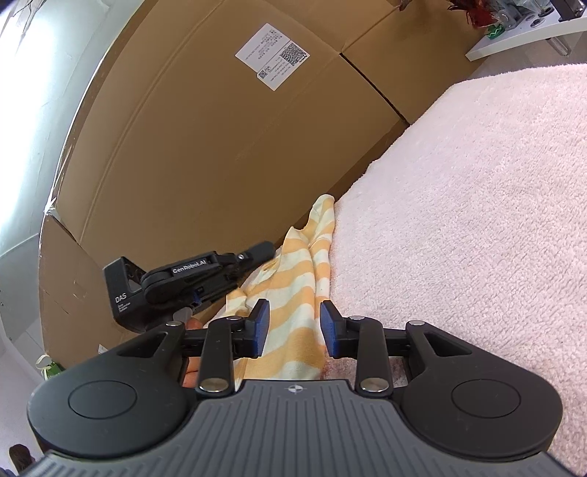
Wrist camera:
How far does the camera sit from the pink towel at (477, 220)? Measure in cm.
12.8 cm
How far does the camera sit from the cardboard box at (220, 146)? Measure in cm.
39.9 cm
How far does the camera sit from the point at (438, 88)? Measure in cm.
34.9 cm
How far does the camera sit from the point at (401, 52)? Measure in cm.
32.9 cm
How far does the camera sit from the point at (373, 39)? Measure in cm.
32.2 cm
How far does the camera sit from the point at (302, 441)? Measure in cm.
4.0 cm
